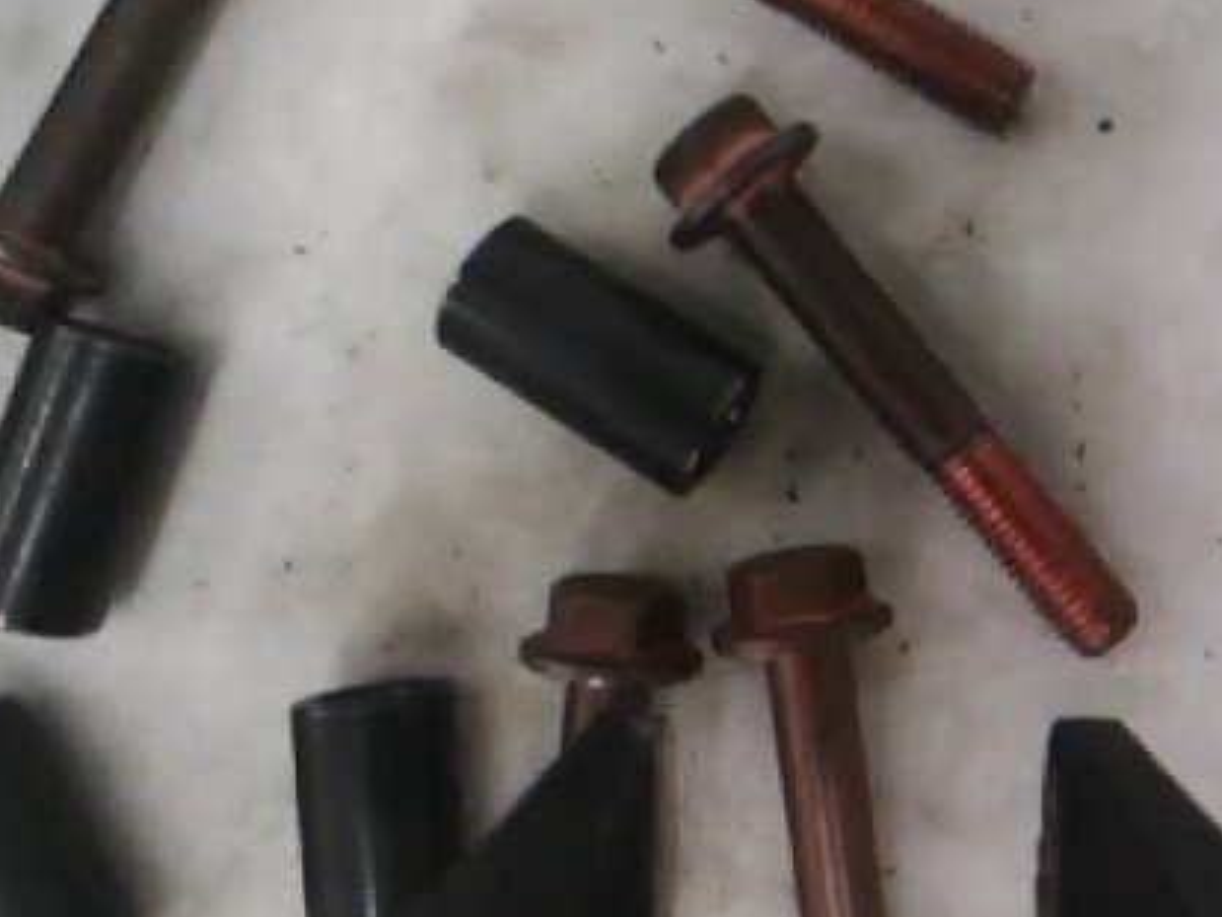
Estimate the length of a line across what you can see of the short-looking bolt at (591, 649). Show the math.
Physical size ≈ 1.7 cm
Edge pixels: (538, 673), (682, 609)
Size in the image = √((682 - 538)² + (673 - 609)²) = 158 px
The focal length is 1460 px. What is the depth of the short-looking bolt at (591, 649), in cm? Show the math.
Distance = focal length × physical size / size in the image = 1460 × 1.7 / 158 = 15.7 cm
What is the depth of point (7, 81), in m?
0.180
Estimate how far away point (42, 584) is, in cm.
16.3
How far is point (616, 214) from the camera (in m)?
0.173
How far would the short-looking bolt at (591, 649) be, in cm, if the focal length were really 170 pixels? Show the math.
Distance = focal length × physical size / size in the image = 170 × 1.7 / 158 = 1.8 cm
